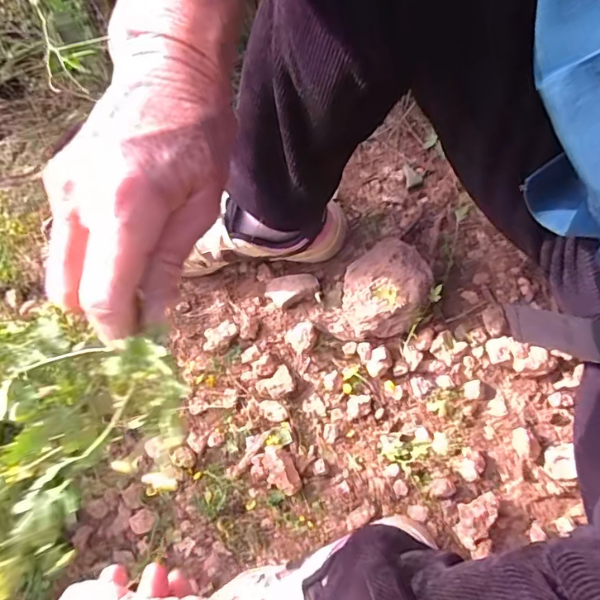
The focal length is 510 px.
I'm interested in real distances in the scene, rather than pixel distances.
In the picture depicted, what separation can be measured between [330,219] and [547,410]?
0.310 meters

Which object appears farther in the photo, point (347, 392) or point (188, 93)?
point (347, 392)

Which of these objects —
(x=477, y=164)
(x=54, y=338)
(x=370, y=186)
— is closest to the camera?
(x=54, y=338)

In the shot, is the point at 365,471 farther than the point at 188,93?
Yes

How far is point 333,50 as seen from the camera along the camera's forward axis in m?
0.298

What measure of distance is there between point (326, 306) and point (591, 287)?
29.1cm

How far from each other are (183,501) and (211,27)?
0.496 m

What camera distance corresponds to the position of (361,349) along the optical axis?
22.85 inches

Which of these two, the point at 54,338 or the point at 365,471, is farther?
the point at 365,471

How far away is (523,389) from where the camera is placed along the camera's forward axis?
55.0 cm

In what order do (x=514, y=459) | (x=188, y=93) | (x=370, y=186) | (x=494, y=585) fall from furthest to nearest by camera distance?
1. (x=370, y=186)
2. (x=514, y=459)
3. (x=494, y=585)
4. (x=188, y=93)

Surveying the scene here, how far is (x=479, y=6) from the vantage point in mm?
287

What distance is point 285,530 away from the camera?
0.535m

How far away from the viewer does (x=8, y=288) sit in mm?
663

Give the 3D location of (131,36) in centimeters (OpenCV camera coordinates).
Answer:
(-7.1, -11.0, 21.9)

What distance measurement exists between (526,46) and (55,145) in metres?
0.583

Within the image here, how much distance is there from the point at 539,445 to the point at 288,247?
32.5cm

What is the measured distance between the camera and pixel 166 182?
0.632ft

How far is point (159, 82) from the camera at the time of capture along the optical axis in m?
0.209

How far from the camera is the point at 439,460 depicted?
536mm

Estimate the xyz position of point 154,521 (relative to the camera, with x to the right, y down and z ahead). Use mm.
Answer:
(-165, 250, 562)

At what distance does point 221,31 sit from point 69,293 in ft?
0.407

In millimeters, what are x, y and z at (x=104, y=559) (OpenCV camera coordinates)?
(-221, 292, 556)
